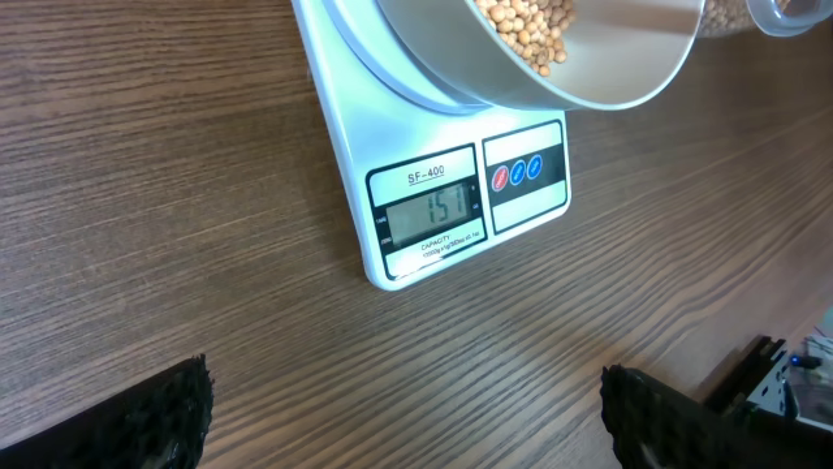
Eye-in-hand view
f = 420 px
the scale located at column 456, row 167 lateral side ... right
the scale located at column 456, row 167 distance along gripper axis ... 5.6 inches
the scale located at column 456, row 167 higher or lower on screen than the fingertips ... higher
